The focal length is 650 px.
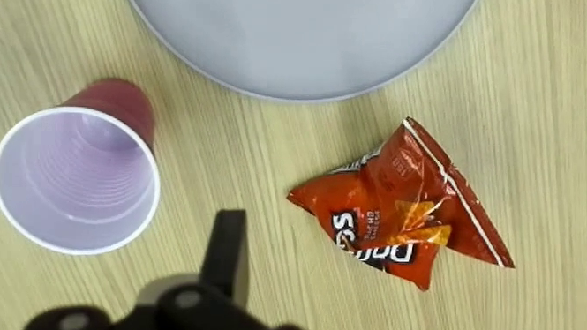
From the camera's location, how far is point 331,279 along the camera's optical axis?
0.540 meters

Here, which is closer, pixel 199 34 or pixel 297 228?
pixel 199 34

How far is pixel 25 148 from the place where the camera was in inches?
14.57

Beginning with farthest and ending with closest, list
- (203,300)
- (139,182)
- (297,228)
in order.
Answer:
(297,228) > (139,182) > (203,300)

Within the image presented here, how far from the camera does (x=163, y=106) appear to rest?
1.553 ft

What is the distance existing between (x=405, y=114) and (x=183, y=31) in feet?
0.571

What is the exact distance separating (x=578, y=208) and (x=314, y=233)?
8.63 inches

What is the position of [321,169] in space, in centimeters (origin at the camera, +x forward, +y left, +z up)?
(50.2, -2.2, -0.4)

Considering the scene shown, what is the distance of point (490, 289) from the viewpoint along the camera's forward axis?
55.7 cm

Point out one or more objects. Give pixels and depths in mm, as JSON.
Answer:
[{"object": "magenta cup", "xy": [79, 179], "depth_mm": 423}]

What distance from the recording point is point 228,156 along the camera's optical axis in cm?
49.1

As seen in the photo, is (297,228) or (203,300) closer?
(203,300)

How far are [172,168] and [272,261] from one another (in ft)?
0.369

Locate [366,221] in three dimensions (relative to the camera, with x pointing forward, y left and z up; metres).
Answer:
(0.447, -0.051, -0.039)

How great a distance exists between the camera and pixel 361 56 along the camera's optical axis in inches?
18.36

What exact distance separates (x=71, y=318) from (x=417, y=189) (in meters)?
0.338

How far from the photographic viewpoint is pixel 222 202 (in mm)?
506

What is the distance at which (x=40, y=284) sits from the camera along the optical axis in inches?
20.63
